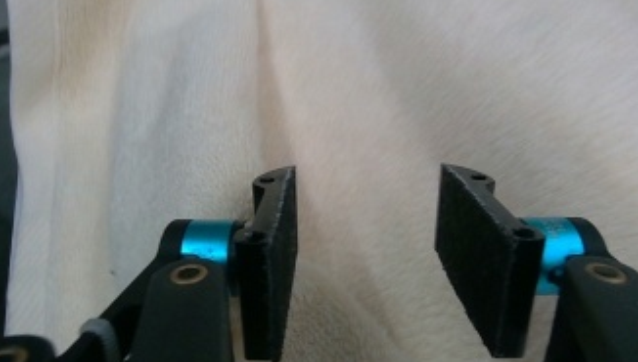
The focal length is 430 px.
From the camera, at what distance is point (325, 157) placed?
0.155 meters

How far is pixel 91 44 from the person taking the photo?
0.586ft

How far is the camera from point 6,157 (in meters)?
0.290

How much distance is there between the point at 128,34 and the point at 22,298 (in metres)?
0.107

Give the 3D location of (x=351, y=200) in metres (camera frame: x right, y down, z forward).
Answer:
(0.011, 0.007, 0.143)

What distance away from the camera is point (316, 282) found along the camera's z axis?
111 mm

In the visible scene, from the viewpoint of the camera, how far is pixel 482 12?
174 mm

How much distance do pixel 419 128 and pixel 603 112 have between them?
0.209ft

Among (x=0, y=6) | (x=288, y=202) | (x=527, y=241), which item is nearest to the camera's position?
(x=527, y=241)

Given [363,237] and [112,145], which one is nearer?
[363,237]

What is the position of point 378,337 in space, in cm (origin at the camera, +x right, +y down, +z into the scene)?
(1.4, 3.7, 9.9)

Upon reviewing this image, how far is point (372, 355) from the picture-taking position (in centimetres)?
9.6

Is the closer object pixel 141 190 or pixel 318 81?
pixel 141 190

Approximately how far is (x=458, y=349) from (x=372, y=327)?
0.066ft

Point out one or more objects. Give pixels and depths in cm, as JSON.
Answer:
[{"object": "cloth", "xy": [498, 47], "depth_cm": 16.4}]

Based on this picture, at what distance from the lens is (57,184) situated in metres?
0.162

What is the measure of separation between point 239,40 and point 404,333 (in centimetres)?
11.8

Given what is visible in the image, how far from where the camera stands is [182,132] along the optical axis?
0.128 meters
